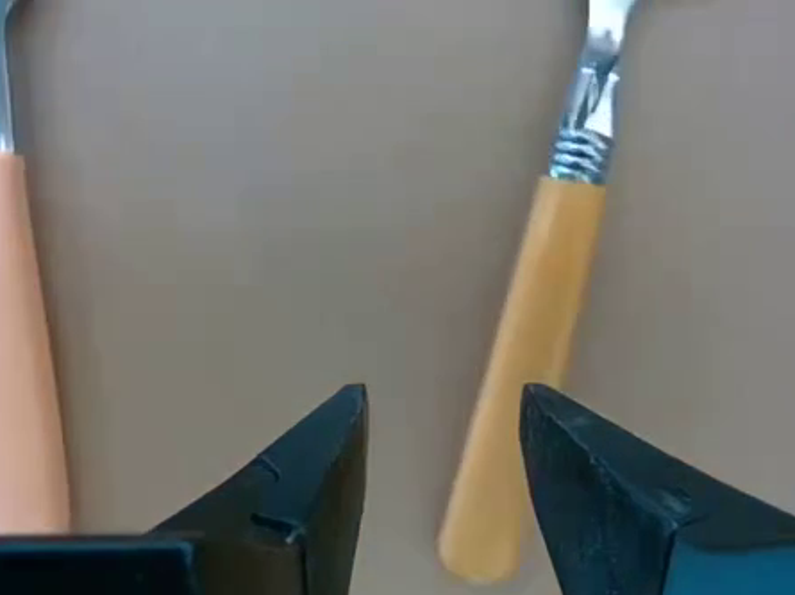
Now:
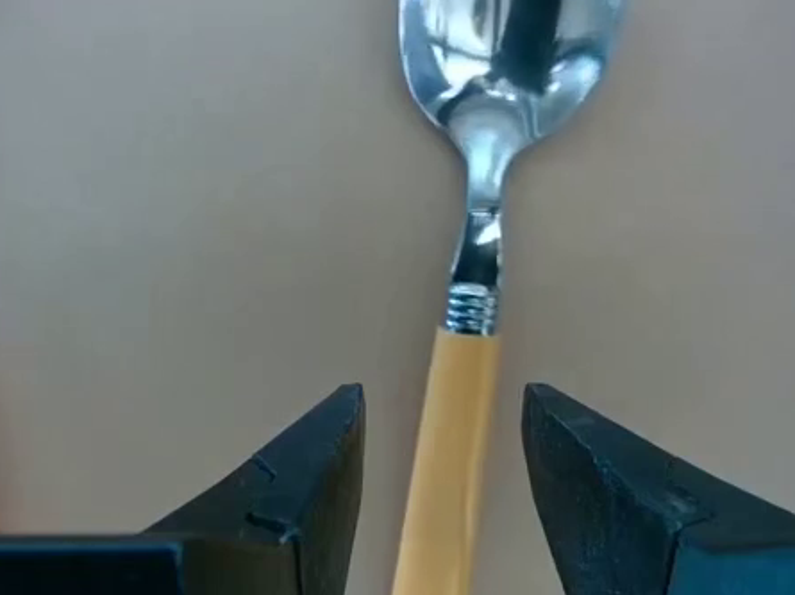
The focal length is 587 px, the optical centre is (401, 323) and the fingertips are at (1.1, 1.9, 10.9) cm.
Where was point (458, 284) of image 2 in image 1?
[567, 129]
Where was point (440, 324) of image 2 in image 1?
[542, 173]
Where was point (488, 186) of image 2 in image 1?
[606, 39]
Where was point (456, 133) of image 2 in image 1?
out of view
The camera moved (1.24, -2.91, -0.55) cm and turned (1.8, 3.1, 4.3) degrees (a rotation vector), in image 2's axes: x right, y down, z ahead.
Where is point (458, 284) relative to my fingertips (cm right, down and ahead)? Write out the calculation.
Match in image 1: (567, 129)
Lens distortion: small
Without the rotation = (567, 129) rotated by (-1.8, -3.1, -4.3) degrees = (518, 141)
Shift in y = 141 − 284 = -143 px
Pixels from centre = 141 − 323 = -182 px
Depth = (focal length × move down − pixels from centre × move ahead) ÷ shift = (587 × (-2.91) − (-182) × (-0.55)) ÷ (-143) = (-1708.17 − 100.1) ÷ (-143) = -1808.27 ÷ (-143) = 12.6 cm
Right of the camera = (x − centre x) × depth ÷ focal length = (458 − 401) × 12.6 ÷ 587 = 1.2 cm
Down from the camera = (y − centre y) × depth ÷ focal length = (284 − 323) × 12.6 ÷ 587 = -0.8 cm
From the fingertips = (right, down, depth) − fingertips = (1.2, -0.8, 12.6) − (1.1, 1.9, 10.9) = (0.1, -2.7, 1.7) cm
Between the fingers? no
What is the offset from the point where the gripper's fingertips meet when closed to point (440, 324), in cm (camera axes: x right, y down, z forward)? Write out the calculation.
Match in image 1: (542, 173)
Lens distortion: small
Without the rotation = (542, 173) rotated by (-1.8, -3.1, -4.3) degrees = (497, 185)
Shift in y = 185 − 324 = -139 px
Pixels from centre = 185 − 323 = -138 px
Depth = (focal length × move down − pixels from centre × move ahead) ÷ shift = (587 × (-2.91) − (-138) × (-0.55)) ÷ (-139) = (-1708.17 − 75.9) ÷ (-139) = -1784.07 ÷ (-139) = 12.8 cm
Right of the camera = (x − centre x) × depth ÷ focal length = (440 − 401) × 12.8 ÷ 587 = 0.9 cm
Down from the camera = (y − centre y) × depth ÷ focal length = (324 − 323) × 12.8 ÷ 587 = 0.0 cm
From the fingertips = (right, down, depth) − fingertips = (0.9, 0.0, 12.8) − (1.1, 1.9, 10.9) = (-0.2, -1.9, 1.9) cm
Between the fingers? no
